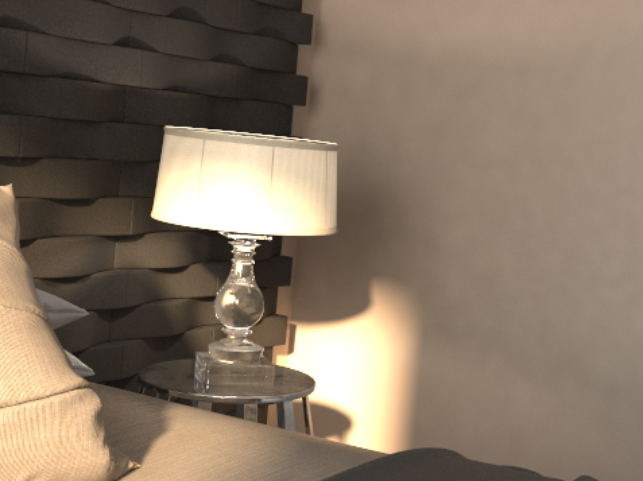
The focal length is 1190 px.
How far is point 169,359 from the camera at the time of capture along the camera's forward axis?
11.8ft

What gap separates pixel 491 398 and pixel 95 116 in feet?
5.02

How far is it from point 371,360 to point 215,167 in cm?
136

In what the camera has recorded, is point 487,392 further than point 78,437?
Yes

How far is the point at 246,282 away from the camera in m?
3.11

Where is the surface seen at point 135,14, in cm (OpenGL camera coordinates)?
(-48, 60, -331)

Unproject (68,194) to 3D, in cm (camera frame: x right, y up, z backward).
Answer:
(-62, 11, -313)

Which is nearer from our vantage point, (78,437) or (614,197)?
(78,437)

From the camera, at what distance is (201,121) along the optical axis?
11.7 feet

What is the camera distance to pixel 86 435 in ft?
5.47

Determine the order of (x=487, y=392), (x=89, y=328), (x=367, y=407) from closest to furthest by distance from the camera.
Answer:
(x=89, y=328)
(x=487, y=392)
(x=367, y=407)

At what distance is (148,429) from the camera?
206cm

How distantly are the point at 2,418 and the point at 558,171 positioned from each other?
7.97 ft

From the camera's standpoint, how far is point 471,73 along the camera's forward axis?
3.82 metres

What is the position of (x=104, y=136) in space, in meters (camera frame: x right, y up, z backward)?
(-0.55, 0.27, -3.24)

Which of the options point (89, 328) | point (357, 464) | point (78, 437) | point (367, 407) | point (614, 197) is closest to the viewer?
point (78, 437)

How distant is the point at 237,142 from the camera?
2.89 meters

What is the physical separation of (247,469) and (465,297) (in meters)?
2.08

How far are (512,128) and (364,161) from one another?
0.56m

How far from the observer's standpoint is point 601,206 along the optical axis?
3.59 meters

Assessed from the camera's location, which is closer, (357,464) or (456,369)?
(357,464)

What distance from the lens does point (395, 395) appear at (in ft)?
13.2

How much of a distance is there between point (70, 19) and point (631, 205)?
167 cm
